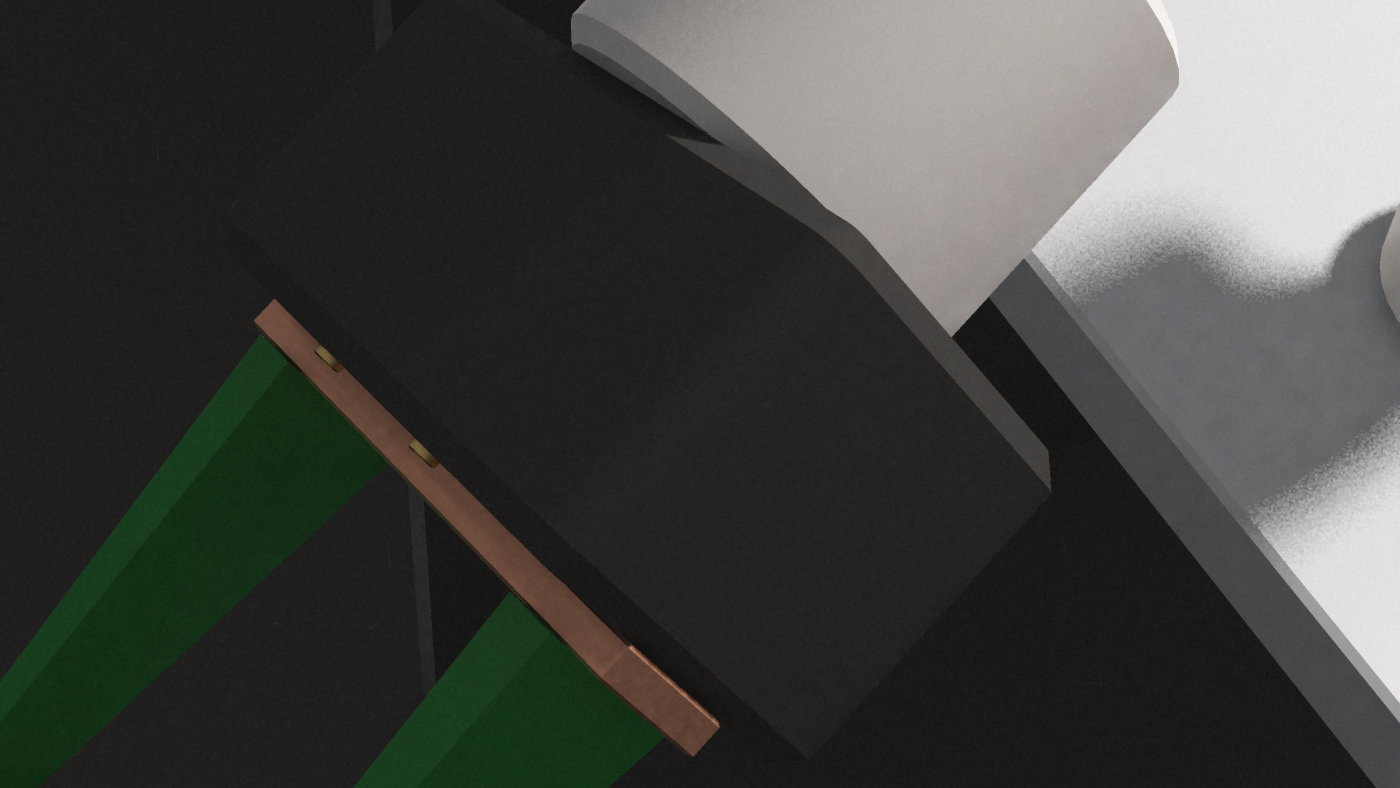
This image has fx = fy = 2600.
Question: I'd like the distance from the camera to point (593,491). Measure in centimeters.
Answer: Point (593,491) is at a depth of 31.5 centimetres.

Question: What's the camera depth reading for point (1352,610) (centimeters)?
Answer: Point (1352,610) has a depth from the camera of 59.2 centimetres.

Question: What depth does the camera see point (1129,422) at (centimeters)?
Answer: The estimated depth of point (1129,422) from the camera is 63.8 centimetres.

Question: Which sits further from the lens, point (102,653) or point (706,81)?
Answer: Looking at point (706,81) and point (102,653), the one further back is point (102,653).

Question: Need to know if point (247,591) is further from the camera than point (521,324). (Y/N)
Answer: Y

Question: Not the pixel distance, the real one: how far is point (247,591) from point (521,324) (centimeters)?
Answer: The Euclidean distance from point (247,591) to point (521,324) measures 9.5 centimetres.

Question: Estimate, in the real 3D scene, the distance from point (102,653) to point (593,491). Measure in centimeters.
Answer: The segment joining point (102,653) and point (593,491) has a length of 12.3 centimetres.

